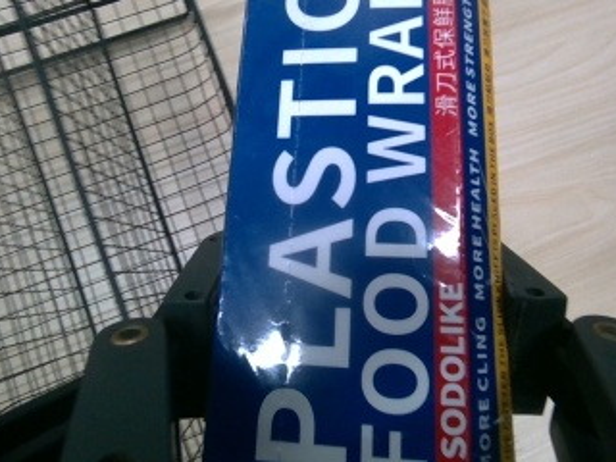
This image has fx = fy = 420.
Q: please estimate depth for the box @ column 351, row 241
It may not be in the frame, in which case answer n/a.
A: The box @ column 351, row 241 has a depth from the camera of 7.1 centimeters.
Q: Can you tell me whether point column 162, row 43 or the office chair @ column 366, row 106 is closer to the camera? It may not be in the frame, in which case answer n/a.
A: n/a
